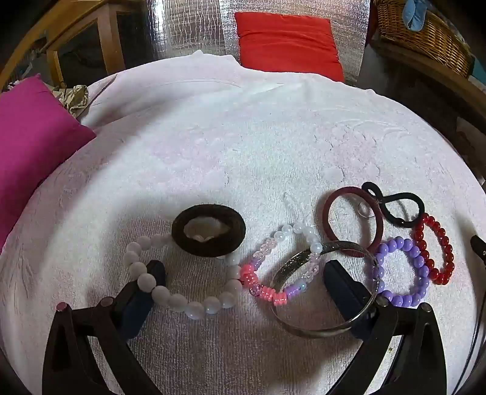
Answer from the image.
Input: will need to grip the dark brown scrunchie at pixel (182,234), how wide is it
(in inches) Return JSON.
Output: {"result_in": 1.9}
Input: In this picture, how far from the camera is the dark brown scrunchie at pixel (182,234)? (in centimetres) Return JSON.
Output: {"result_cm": 11.2}
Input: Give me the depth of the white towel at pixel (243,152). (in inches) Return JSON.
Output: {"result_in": 6.7}
